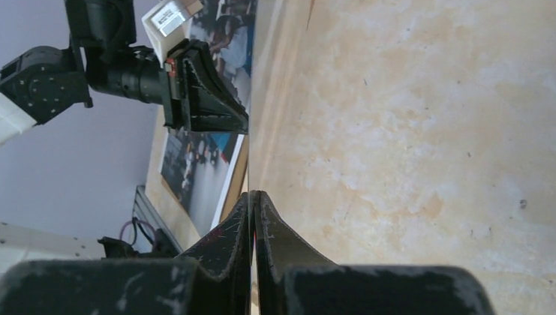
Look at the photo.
The distance from the camera to point (132,52) is 37.5 cm.
The image puts point (539,94) at a depth of 20.6 cm.
In camera coordinates, point (368,80) has a depth of 30.5 cm.
A string stretched from point (114,243) to point (525,140) would measure 58.9 cm.
Point (525,140) sits 21.1 cm from the camera.
